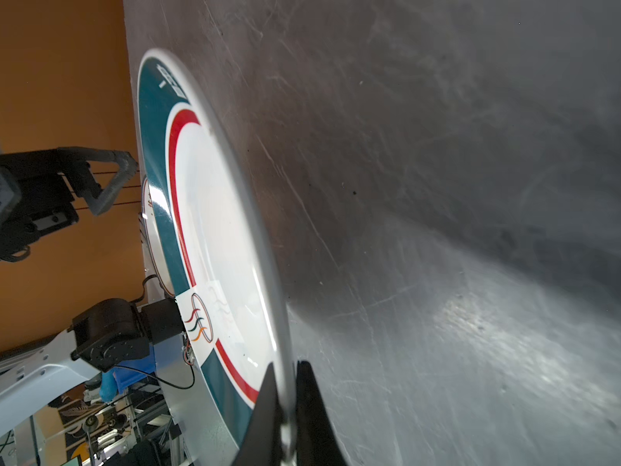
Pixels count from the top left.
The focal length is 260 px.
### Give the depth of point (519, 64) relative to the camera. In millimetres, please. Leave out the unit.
98

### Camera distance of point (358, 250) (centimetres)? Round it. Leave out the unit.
16

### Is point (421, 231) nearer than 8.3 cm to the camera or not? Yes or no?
no

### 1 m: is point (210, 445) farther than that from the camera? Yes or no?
no

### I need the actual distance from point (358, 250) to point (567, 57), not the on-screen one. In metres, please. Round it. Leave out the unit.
0.11

